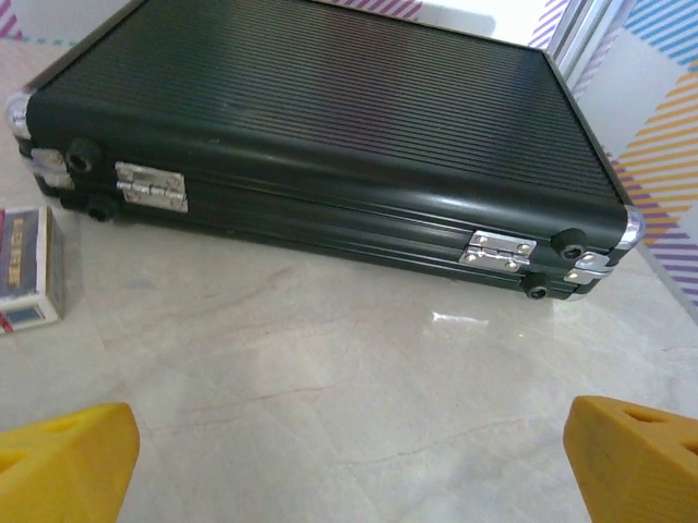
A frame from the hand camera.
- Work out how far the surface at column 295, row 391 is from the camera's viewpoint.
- 184 mm
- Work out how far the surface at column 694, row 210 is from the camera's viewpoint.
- 340 mm
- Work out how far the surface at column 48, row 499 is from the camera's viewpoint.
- 68 mm
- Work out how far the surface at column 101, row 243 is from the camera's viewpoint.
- 219 mm
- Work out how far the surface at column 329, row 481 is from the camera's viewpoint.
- 163 mm
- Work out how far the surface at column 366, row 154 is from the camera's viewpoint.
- 199 mm
